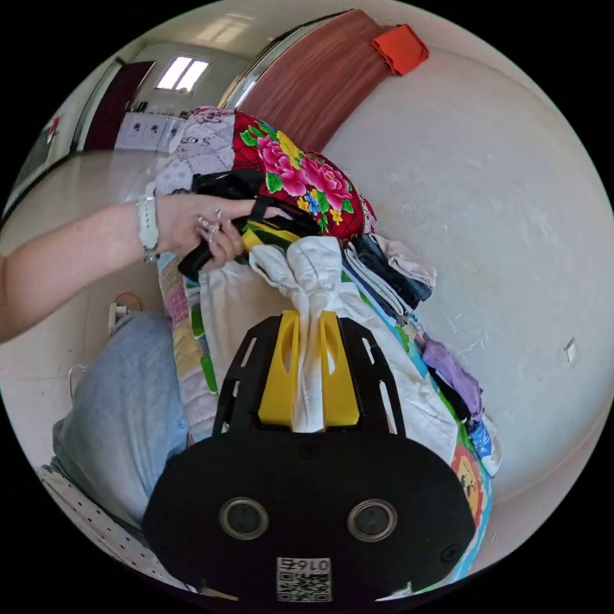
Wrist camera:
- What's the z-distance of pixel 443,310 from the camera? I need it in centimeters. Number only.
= 97.2
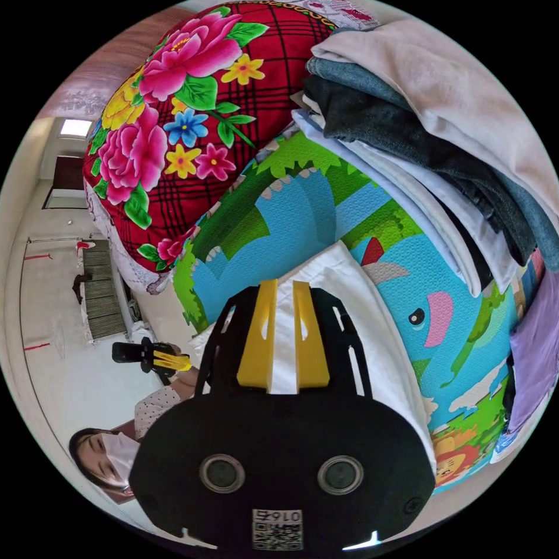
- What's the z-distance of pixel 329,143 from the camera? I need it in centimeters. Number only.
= 25.9
